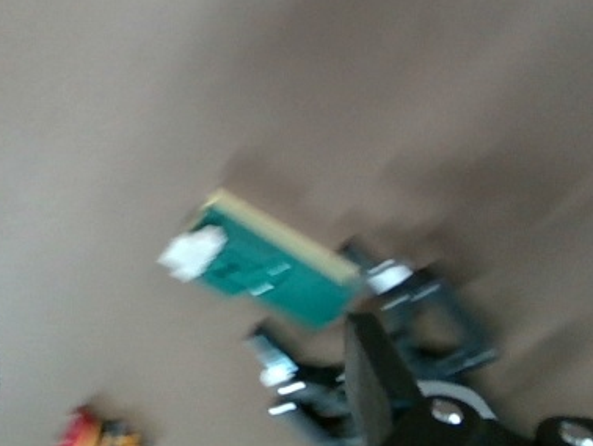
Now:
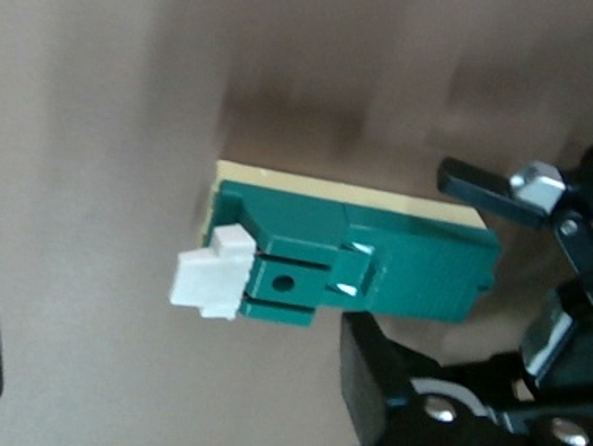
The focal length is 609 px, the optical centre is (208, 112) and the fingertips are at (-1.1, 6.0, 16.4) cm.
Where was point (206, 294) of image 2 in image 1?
[178, 262]
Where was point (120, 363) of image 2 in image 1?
[108, 287]
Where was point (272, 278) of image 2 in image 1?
[224, 264]
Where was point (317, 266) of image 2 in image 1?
[252, 266]
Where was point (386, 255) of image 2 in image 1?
[292, 274]
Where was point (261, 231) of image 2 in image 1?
[228, 236]
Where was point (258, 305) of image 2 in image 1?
[208, 278]
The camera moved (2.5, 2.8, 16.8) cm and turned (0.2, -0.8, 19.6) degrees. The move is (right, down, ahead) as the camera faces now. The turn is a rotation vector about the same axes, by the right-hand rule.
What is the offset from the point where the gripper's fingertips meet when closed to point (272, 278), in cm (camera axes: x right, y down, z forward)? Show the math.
Match in image 1: (224, 264)
Lens distortion: small
Without the rotation = (224, 264) rotated by (-0.2, 0.8, -19.6) degrees = (283, 251)
Parallax in y = 251 - 278 = -27 px
Pixels from centre = 251 - 112 = 139 px
Depth = (focal length * move down - pixels from centre * move ahead) / parallax = (609 * 2.8 - 139 * 16.8) / (-27) = (1705.2 - 2335.2) / (-27) = -630 / (-27) = 23.3 cm
Right of the camera = (x - centre x) * depth / focal length = (272 - 208) * 23.3 / 609 = 2.4 cm
Down from the camera = (y - centre y) * depth / focal length = (278 - 112) * 23.3 / 609 = 6.4 cm
Offset = (right, down, depth) - fingertips = (2.4, 6.4, 23.3) - (-1.1, 6.0, 16.4) = (3.5, 0.4, 6.9) cm
Between the fingers? no
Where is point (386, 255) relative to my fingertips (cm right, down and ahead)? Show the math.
Match in image 1: (292, 274)
Lens distortion: small
Without the rotation = (292, 274) rotated by (-0.2, 0.8, -19.6) degrees = (351, 238)
Parallax in x = 351 - 386 = -35 px
Pixels from centre = 351 - 208 = 143 px
Depth = (focal length * move right - pixels from centre * move ahead) / parallax = (609 * 2.5 - 143 * 16.8) / (-35) = (1522.5 - 2402.4) / (-35) = -879.9 / (-35) = 25.1 cm
Right of the camera = (x - centre x) * depth / focal length = (386 - 208) * 25.1 / 609 = 7.3 cm
Down from the camera = (y - centre y) * depth / focal length = (255 - 112) * 25.1 / 609 = 5.9 cm
Offset = (right, down, depth) - fingertips = (7.3, 5.9, 25.1) - (-1.1, 6.0, 16.4) = (8.4, -0.1, 8.7) cm
Between the fingers? no
